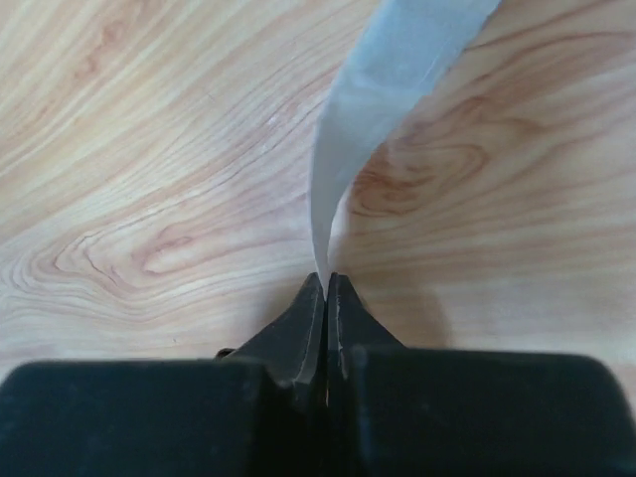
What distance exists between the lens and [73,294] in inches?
10.70

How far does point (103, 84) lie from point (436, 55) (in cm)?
12.5

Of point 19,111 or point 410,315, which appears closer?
point 410,315

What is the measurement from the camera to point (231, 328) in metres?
0.21

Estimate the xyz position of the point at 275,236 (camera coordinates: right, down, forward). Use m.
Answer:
(-0.016, -0.001, 0.162)

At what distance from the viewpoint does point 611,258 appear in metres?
0.11

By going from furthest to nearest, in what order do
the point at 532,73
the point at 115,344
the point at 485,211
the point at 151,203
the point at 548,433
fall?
1. the point at 115,344
2. the point at 151,203
3. the point at 485,211
4. the point at 532,73
5. the point at 548,433

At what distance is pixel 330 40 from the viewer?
0.11 meters

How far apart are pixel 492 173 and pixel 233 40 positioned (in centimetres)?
8.5

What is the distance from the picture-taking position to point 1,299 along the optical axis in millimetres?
337

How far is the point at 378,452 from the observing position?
0.100ft

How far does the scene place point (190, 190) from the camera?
170mm

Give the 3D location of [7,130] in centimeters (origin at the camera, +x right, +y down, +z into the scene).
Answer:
(-15.1, -5.3, 20.8)

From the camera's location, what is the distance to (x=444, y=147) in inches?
4.52

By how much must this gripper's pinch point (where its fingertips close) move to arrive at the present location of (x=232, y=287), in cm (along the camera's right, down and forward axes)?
(-3.5, 0.5, 4.2)

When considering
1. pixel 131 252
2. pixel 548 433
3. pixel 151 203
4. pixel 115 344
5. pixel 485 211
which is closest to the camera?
pixel 548 433

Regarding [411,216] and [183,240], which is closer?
[411,216]

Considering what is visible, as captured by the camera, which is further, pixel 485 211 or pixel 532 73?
pixel 485 211

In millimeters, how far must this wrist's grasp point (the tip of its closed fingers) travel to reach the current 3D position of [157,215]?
83

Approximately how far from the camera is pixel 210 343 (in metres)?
0.23

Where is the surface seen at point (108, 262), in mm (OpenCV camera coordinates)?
(-112, 13, 230)

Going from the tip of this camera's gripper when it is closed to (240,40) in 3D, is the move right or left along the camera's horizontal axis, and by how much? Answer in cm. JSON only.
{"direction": "left", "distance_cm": 2.0}

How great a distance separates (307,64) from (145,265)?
0.462ft

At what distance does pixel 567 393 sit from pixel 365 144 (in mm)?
101

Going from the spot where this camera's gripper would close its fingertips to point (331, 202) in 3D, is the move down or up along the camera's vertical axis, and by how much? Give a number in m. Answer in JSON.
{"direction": "up", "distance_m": 0.029}

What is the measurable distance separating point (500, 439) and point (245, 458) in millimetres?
19

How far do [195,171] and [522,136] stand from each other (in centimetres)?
11.4
